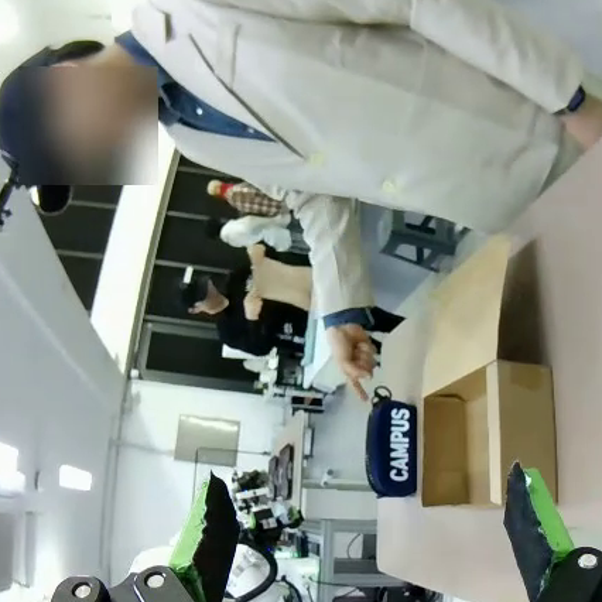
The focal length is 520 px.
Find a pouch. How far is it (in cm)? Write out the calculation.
Position in the image: (394, 450)
Edges: (392, 399), (392, 496)
Span in pixels = 496 - 399 = 97 px
Physical span ≈ 20.5 cm
Distance from the camera = focal length * physical span / span in pixels = 520 * 20.5 / 97 = 109.9 cm
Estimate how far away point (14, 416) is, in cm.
273.2
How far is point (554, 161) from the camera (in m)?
0.74
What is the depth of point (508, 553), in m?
0.68
